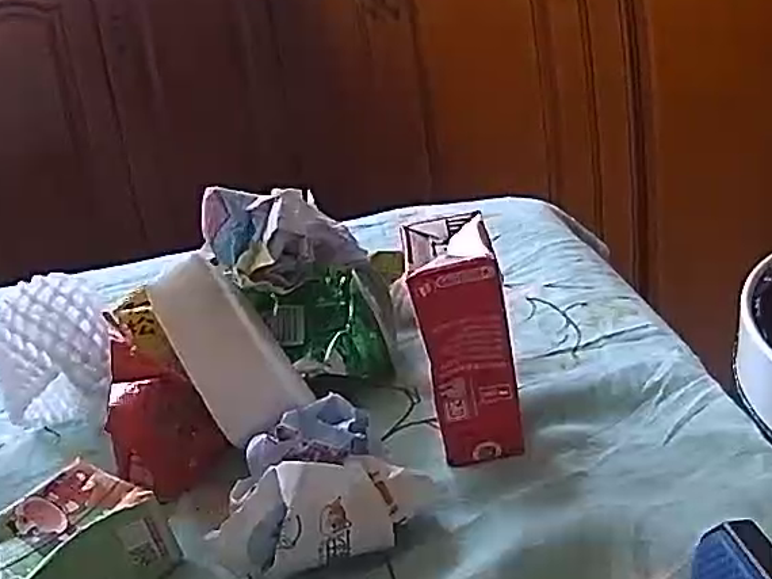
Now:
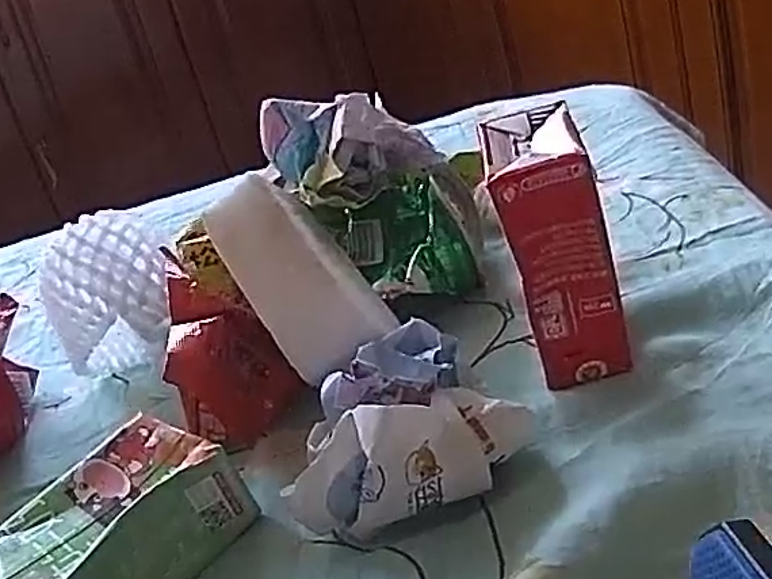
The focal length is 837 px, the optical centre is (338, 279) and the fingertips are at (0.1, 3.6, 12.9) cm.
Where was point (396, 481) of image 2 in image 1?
[310, 531]
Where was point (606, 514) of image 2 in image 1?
[495, 570]
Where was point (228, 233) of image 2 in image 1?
[169, 305]
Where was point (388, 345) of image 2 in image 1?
[309, 413]
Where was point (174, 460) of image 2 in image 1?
[108, 503]
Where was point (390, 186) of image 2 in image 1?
[315, 276]
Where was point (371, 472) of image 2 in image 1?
[289, 521]
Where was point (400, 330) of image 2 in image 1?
[319, 402]
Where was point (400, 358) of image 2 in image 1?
[319, 425]
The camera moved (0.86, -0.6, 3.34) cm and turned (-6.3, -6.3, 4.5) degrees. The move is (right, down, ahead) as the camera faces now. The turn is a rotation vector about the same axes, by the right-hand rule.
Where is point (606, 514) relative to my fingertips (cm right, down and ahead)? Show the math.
Same point in image 1: (495, 570)
Lens distortion: large, but it mostly cancels out here
Without the rotation = (495, 570) rotated by (6.3, 6.3, -4.5) degrees = (605, 460)
Shift in y = 460 - 514 = -54 px
Pixels from centre = 460 - 279 = 181 px
Depth = (focal length * move down - pixels from centre * move ahead) / shift = (837 * (-0.6) - 181 * 3.34) / (-54) = (-502.2 - 604.54) / (-54) = -1106.74 / (-54) = 20.5 cm
Right of the camera ~ 7.0 cm
Down from the camera ~ 6.2 cm
From the fingertips = (right, down, depth) - fingertips = (7.0, 6.2, 20.5) - (0.1, 3.6, 12.9) = (6.9, 2.6, 7.6) cm
Between the fingers? no
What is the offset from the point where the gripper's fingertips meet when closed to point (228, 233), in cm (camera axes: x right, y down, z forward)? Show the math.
Same point in image 1: (169, 305)
Lens distortion: small
Without the rotation = (169, 305) rotated by (6.3, 6.3, -4.5) degrees = (262, 223)
Shift in x = 262 - 228 = 34 px
Pixels from centre = 262 - 338 = -76 px
Depth = (focal length * move right - pixels from centre * move ahead) / shift = (837 * 0.86 - (-76) * 3.34) / 34 = (719.82 - (-253.84)) / 34 = 973.66 / 34 = 28.6 cm
Right of the camera = (x - centre x) * depth / focal length = (228 - 338) * 28.6 / 837 = -3.8 cm
Down from the camera = (y - centre y) * depth / focal length = (233 - 279) * 28.6 / 837 = -1.6 cm
From the fingertips = (right, down, depth) - fingertips = (-3.8, -1.6, 28.6) - (0.1, 3.6, 12.9) = (-3.9, -5.2, 15.7) cm
Between the fingers? no
